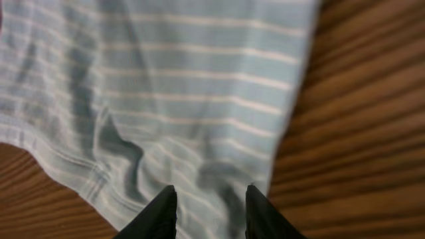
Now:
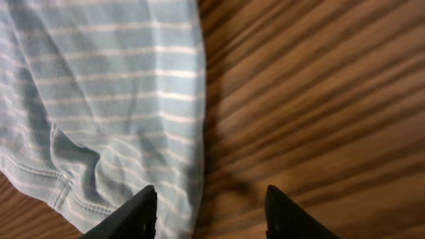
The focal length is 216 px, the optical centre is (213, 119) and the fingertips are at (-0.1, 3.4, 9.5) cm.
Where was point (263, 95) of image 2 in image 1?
[350, 116]
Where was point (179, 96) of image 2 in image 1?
[261, 106]
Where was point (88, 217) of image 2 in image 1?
[126, 215]
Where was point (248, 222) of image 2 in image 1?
out of view
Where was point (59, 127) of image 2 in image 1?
[114, 119]
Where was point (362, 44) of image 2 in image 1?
out of view
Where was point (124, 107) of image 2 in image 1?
[194, 109]
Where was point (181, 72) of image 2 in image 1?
[271, 81]
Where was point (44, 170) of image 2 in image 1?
[80, 159]
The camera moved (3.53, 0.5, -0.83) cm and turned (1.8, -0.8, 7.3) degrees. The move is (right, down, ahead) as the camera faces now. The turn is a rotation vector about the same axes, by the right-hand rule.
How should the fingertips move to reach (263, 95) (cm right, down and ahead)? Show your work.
Match in image 1: (350, 116)
Lens distortion: small
Without the rotation = (350, 116) rotated by (-1.8, 0.8, -7.3) degrees = (353, 105)
Disparity in x = 353 - 263 = 90 px
Pixels from centre = 353 - 213 = 140 px
Depth = (focal length · move right - pixels from centre · move ahead) / disparity = (216 · 3.53 - 140 · (-0.83)) / 90 = (762.48 - (-116.2)) / 90 = 878.68 / 90 = 9.8 cm
Right of the camera = (x - centre x) · depth / focal length = (263 - 213) · 9.8 / 216 = 2.3 cm
Down from the camera = (y - centre y) · depth / focal length = (95 - 119) · 9.8 / 216 = -1.1 cm
From the fingertips = (right, down, depth) - fingertips = (2.3, -1.1, 9.8) - (-0.1, 3.4, 9.5) = (2.4, -4.5, 0.3) cm
Would closing now pinch that exact spot? no
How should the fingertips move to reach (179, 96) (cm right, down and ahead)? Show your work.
Match in image 1: (261, 106)
Lens distortion: small
Without the rotation = (261, 106) rotated by (-1.8, 0.8, -7.3) degrees = (262, 107)
Disparity in x = 262 - 179 = 83 px
Pixels from centre = 262 - 213 = 49 px
Depth = (focal length · move right - pixels from centre · move ahead) / disparity = (216 · 3.53 - 49 · (-0.83)) / 83 = (762.48 - (-40.67)) / 83 = 803.15 / 83 = 9.7 cm
Right of the camera = (x - centre x) · depth / focal length = (179 - 213) · 9.7 / 216 = -1.5 cm
Down from the camera = (y - centre y) · depth / focal length = (96 - 119) · 9.7 / 216 = -1.0 cm
From the fingertips = (right, down, depth) - fingertips = (-1.5, -1.0, 9.7) - (-0.1, 3.4, 9.5) = (-1.4, -4.4, 0.2) cm
Would closing now pinch that exact spot? no
